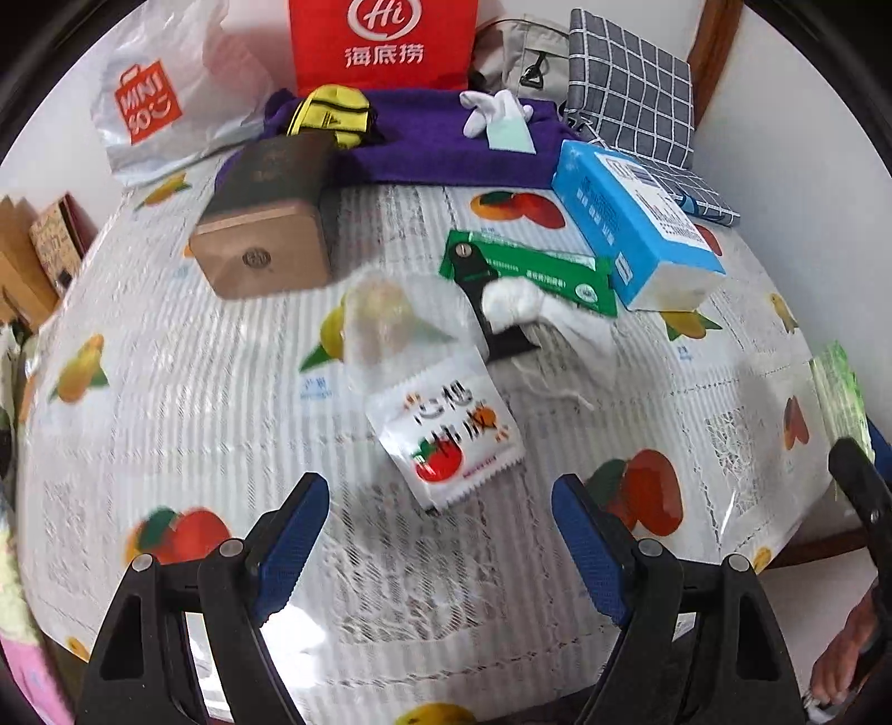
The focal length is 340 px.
Does the white glove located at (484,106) have to move farther from or closer to the camera to get to the tomato packet? -> Closer
Looking at this image, is the tomato packet narrow enough for a gripper whose fingers open to 3 cm? Reply YES or NO. -> NO
relative to the tomato packet, is the purple cloth located at (425,147) down or up in the photo -> Up
How should the white glove located at (484,106) be displaced, using the camera's left/right, up/down and forward/back directions, so that it sits where the purple cloth located at (425,147) is? (Unit: centimetres) -> Left 5.7 cm, down 9.1 cm, back 3.1 cm
